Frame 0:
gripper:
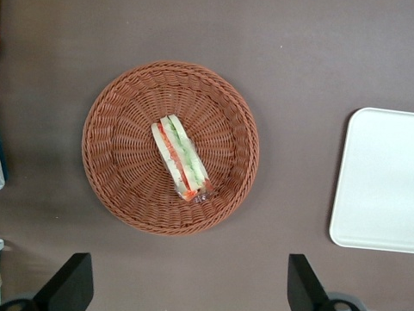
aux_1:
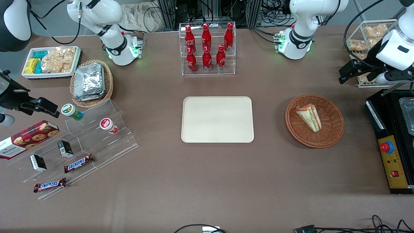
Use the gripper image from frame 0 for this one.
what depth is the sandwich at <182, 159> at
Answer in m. 0.515 m
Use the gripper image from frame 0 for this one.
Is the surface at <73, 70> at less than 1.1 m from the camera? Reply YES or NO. YES
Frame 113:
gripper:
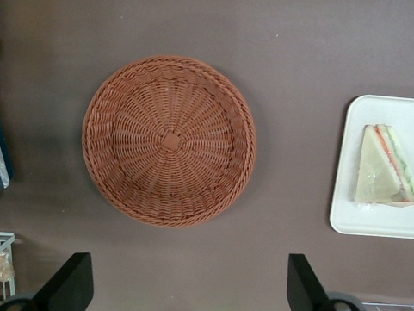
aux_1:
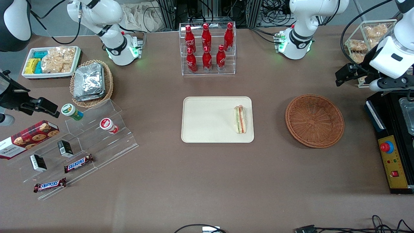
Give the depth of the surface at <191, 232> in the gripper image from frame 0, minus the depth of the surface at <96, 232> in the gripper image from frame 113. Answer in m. -0.088 m
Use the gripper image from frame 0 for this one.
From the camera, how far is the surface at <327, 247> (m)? 0.640 m
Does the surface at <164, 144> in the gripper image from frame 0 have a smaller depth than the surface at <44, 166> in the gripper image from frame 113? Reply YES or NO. YES
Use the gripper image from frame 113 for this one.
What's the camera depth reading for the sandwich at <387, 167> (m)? 0.596 m
